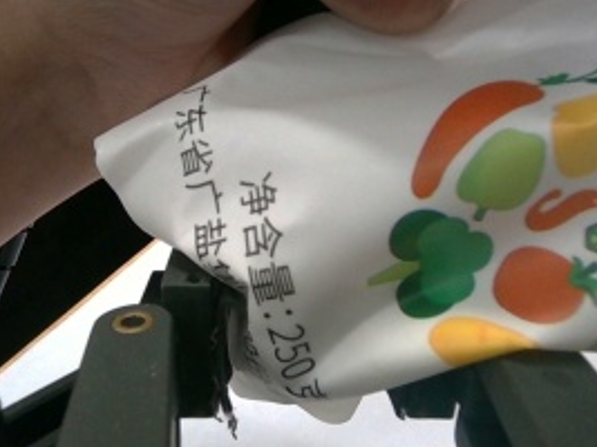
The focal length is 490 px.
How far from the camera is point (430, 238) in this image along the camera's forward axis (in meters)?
0.069

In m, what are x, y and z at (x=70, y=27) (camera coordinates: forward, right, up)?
(0.097, -0.048, 0.041)

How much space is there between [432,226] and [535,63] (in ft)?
0.088

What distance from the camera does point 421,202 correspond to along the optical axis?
2.63 inches

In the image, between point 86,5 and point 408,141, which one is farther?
point 86,5

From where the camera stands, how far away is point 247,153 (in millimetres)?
73

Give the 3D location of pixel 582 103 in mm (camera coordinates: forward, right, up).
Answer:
(64, 36, 15)

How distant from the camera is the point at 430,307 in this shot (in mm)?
71

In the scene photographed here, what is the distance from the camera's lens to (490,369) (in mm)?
69

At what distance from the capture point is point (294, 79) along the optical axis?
0.075m

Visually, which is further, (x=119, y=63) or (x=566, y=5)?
(x=119, y=63)

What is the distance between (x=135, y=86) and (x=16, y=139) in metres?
0.031

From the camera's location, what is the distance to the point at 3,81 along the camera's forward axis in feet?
0.324

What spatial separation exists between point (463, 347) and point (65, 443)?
2.03 inches

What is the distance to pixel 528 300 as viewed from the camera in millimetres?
68

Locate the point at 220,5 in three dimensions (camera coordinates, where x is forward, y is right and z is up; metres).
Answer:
(0.096, -0.016, 0.044)

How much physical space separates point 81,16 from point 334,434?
20.4 cm

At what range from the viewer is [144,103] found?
11.0 cm

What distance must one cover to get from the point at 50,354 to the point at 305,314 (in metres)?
0.378

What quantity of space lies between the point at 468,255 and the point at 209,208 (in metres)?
0.038

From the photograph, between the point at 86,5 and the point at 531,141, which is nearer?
the point at 531,141
